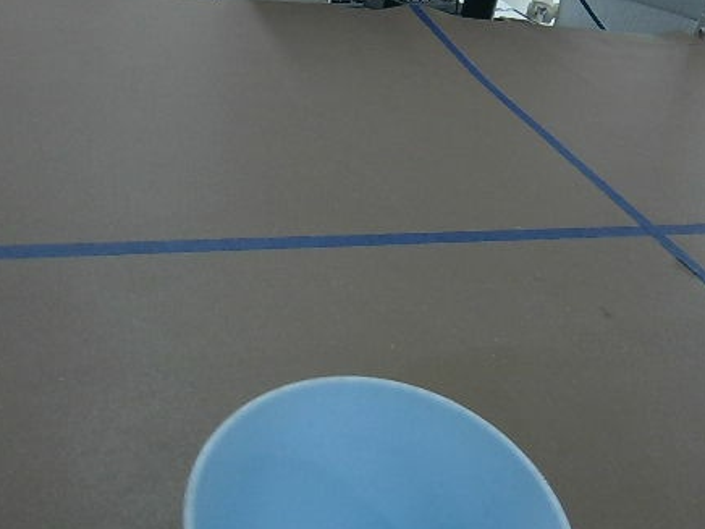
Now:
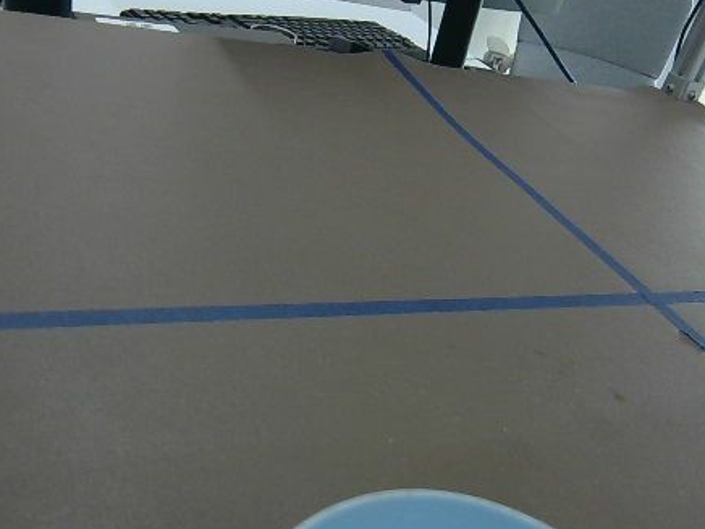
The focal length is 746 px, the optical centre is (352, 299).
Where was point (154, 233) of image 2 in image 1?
[192, 177]
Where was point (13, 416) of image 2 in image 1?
[76, 323]
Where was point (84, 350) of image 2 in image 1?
[133, 273]
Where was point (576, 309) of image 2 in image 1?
[576, 240]
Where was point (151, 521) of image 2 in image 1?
[188, 403]
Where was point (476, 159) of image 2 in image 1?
[494, 106]
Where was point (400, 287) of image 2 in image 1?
[411, 221]
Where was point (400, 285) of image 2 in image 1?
[411, 219]
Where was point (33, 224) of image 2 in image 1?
[87, 170]
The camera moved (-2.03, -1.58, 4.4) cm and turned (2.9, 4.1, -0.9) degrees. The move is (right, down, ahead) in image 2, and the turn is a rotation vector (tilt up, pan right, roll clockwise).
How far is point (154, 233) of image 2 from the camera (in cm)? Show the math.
Same point in image 1: (192, 177)
Lens distortion: small
Corrected for the turn = (192, 177) rotated by (-2.9, -4.1, 0.9) degrees = (138, 211)
Disparity in y = 211 - 233 = -22 px
Pixels from centre = 211 - 299 = -88 px
Depth = (focal length · move down - pixels from centre · move ahead) / disparity = (746 · (-1.58) - (-88) · 4.4) / (-22) = (-1178.68 - (-387.2)) / (-22) = -791.48 / (-22) = 36.0 cm
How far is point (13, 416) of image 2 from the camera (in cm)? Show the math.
Same point in image 1: (76, 323)
Lens distortion: small
Corrected for the turn = (76, 323) rotated by (-2.9, -4.1, 0.9) degrees = (12, 357)
Disparity in y = 357 - 416 = -59 px
Pixels from centre = 357 - 299 = 58 px
Depth = (focal length · move down - pixels from centre · move ahead) / disparity = (746 · (-1.58) - 58 · 4.4) / (-59) = (-1178.68 - 255.2) / (-59) = -1433.88 / (-59) = 24.3 cm
